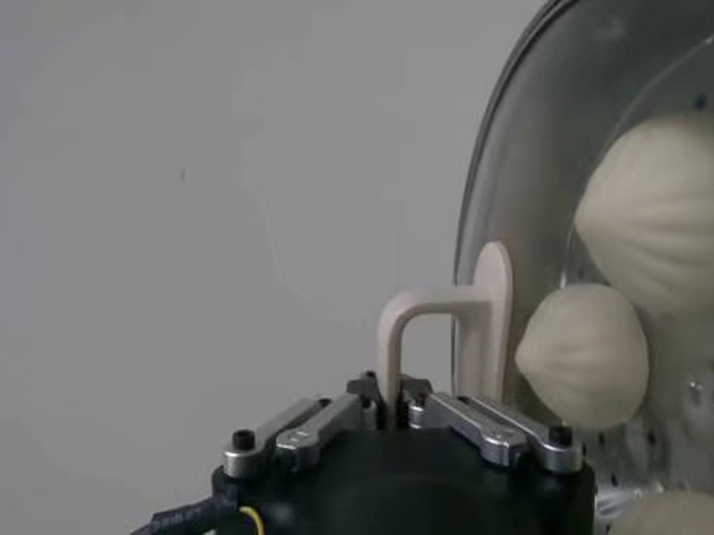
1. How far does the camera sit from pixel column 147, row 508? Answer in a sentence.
Pixel column 147, row 508 has a depth from the camera of 500 mm.
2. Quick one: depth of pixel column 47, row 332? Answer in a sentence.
Relative to the camera, pixel column 47, row 332 sits at a depth of 478 mm.
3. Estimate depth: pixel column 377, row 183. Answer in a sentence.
From the lens, pixel column 377, row 183 is about 471 mm away.
